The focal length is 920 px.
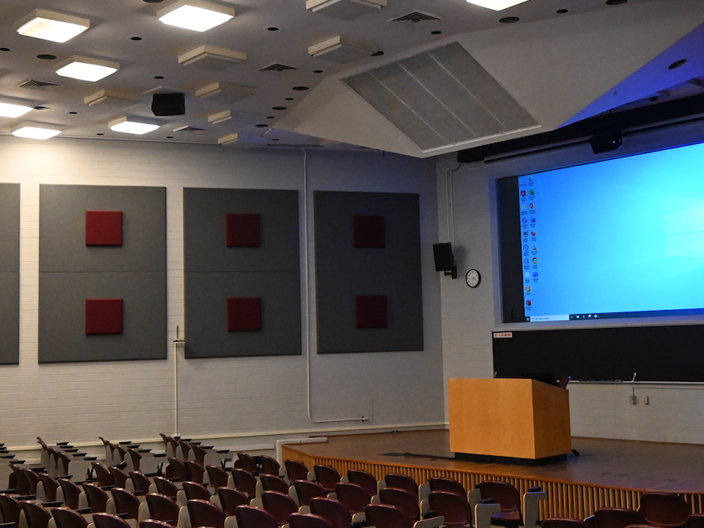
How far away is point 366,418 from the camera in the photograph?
49.4 ft

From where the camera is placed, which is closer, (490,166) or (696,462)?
(696,462)

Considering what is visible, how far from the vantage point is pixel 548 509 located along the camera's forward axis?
30.1 ft

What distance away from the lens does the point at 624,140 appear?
1294cm

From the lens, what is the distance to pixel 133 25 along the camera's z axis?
29.9ft

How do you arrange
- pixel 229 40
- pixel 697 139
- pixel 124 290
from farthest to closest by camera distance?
pixel 124 290, pixel 697 139, pixel 229 40

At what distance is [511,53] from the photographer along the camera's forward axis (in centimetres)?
935

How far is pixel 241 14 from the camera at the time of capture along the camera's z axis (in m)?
8.85

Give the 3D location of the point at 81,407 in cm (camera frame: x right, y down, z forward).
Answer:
(-401, 212, 1381)

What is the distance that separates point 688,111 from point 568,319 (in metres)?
3.49

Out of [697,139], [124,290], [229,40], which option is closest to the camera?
[229,40]

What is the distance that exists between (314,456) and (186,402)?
8.69ft

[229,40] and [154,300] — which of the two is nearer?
[229,40]

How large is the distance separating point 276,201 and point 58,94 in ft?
14.4

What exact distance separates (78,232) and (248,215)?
2.62 metres

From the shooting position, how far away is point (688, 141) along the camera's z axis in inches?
478

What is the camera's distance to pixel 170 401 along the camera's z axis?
560 inches

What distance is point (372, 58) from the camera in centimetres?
1037

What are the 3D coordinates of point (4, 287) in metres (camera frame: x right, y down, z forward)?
(-5.10, 0.34, 13.67)

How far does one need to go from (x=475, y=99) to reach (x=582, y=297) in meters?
4.53

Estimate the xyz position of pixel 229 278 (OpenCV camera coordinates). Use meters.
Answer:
(-1.95, 0.23, 14.73)

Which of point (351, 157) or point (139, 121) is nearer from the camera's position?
point (139, 121)

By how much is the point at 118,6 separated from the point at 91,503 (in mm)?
4473
